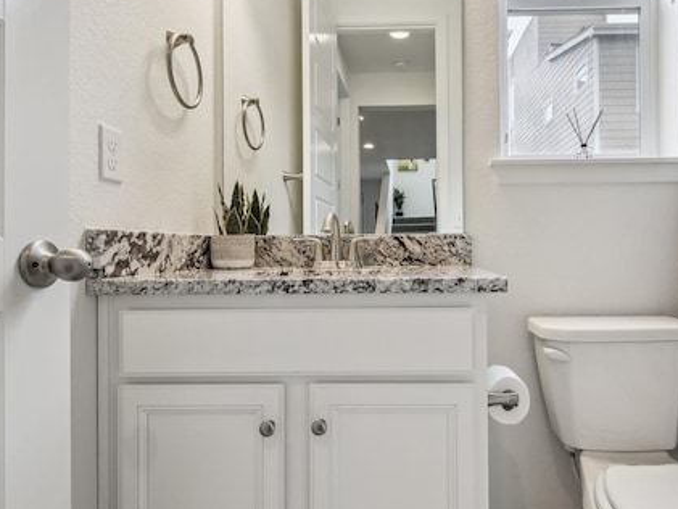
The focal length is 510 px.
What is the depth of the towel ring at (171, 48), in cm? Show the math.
Edge pixels: (181, 32), (188, 110)
Physical size ≈ 20.5 cm
Size in pixels = √((188 − 181)² + (110 − 32)²) = 78 px
Distance = focal length × physical size ÷ size in pixels = 510 × 20.5 ÷ 78 = 134.0 cm
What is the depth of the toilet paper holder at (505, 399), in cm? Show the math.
Edge pixels: (487, 400), (519, 400)
Physical size ≈ 7.2 cm
Size in pixels = 519 − 487 = 32 px
Distance = focal length × physical size ÷ size in pixels = 510 × 7.2 ÷ 32 = 114.8 cm
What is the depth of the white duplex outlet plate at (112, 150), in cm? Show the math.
Edge pixels: (110, 126), (110, 182)
Physical size ≈ 11.9 cm
Size in pixels = 182 − 126 = 56 px
Distance = focal length × physical size ÷ size in pixels = 510 × 11.9 ÷ 56 = 108.4 cm
